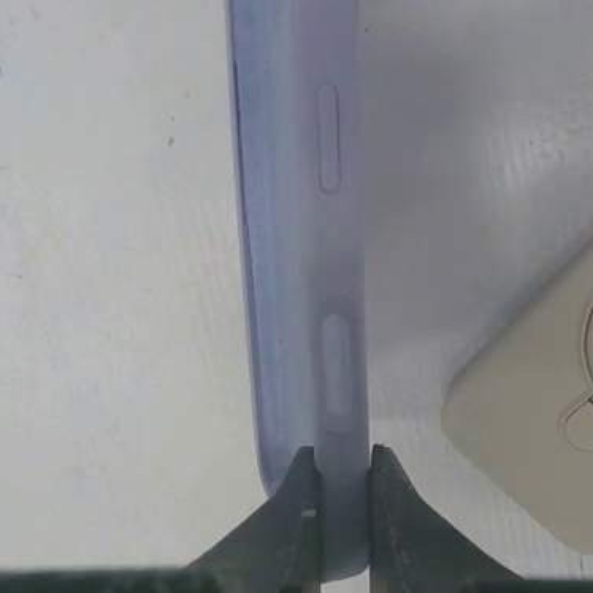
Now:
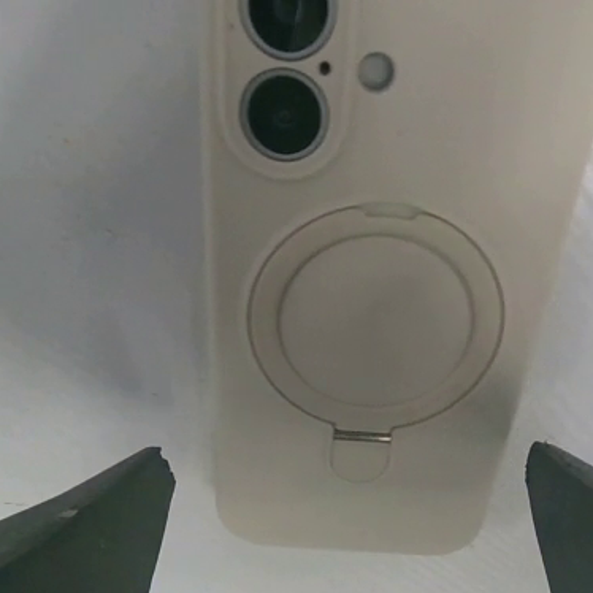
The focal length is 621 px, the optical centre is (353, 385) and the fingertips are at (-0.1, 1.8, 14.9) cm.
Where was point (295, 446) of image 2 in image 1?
[556, 386]
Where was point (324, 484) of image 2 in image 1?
[546, 430]
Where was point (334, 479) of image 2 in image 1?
[557, 431]
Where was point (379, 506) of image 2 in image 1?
[568, 475]
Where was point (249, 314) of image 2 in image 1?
out of view
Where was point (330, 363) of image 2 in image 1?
out of view
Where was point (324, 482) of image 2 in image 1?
[547, 429]
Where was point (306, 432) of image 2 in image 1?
[574, 381]
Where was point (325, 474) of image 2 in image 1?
[554, 424]
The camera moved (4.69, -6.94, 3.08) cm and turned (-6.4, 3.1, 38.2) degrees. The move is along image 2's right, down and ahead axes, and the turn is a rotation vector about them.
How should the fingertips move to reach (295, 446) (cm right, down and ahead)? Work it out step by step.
Same point in image 1: (556, 386)
Lens distortion: small
Corrected for the turn = (556, 386) rotated by (6.4, -3.1, -38.2) degrees = (460, 206)
Disparity in y = 206 - 446 = -240 px
Pixels from centre = 206 - 385 = -179 px
Depth = (focal length × move down - pixels from centre × move ahead) / disparity = (621 × (-6.94) - (-179) × 3.08) / (-240) = (-4309.74 - (-551.32)) / (-240) = -3758.42 / (-240) = 15.7 cm
Right of the camera = (x - centre x) × depth / focal length = (295 - 353) × 15.7 / 621 = -1.5 cm
Down from the camera = (y - centre y) × depth / focal length = (446 - 385) × 15.7 / 621 = 1.5 cm
Offset = (right, down, depth) - fingertips = (-1.5, 1.5, 15.7) - (-0.1, 1.8, 14.9) = (-1.4, -0.3, 0.8) cm
Would closing now pinch that exact spot? maybe
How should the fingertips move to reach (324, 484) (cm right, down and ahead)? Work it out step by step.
Same point in image 1: (546, 430)
Lens distortion: small
Corrected for the turn = (546, 430) rotated by (6.4, -3.1, -38.2) degrees = (478, 248)
Disparity in y = 248 - 484 = -236 px
Pixels from centre = 248 - 385 = -137 px
Depth = (focal length × move down - pixels from centre × move ahead) / disparity = (621 × (-6.94) - (-137) × 3.08) / (-236) = (-4309.74 - (-421.96)) / (-236) = -3887.78 / (-236) = 16.5 cm
Right of the camera = (x - centre x) × depth / focal length = (324 - 353) × 16.5 / 621 = -0.8 cm
Down from the camera = (y - centre y) × depth / focal length = (484 - 385) × 16.5 / 621 = 2.6 cm
Offset = (right, down, depth) - fingertips = (-0.8, 2.6, 16.5) - (-0.1, 1.8, 14.9) = (-0.7, 0.8, 1.6) cm
Would closing now pinch that exact spot? maybe
